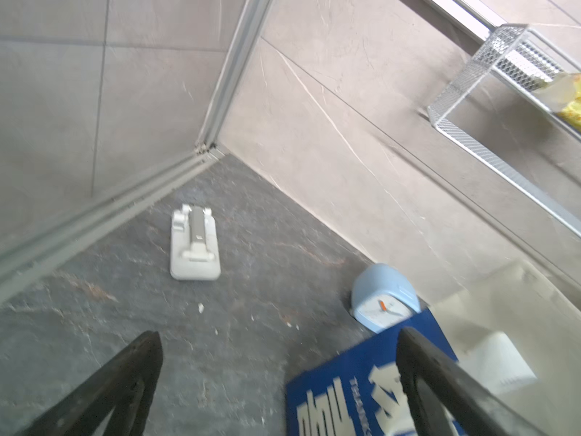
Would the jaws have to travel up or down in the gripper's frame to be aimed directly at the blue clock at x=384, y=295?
down
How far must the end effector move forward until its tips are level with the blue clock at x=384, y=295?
approx. 22.9 cm
